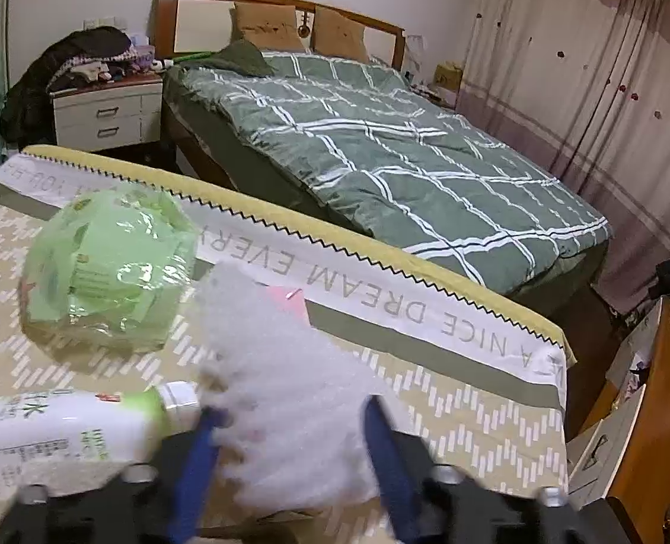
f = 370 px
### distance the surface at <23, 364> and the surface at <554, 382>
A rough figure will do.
They're about 41 centimetres apart.

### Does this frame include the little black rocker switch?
No.

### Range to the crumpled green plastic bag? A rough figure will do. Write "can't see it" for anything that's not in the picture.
Estimated at 19 centimetres.

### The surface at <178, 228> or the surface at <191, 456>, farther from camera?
The surface at <178, 228> is deeper.

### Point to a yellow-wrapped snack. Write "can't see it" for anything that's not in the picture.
can't see it

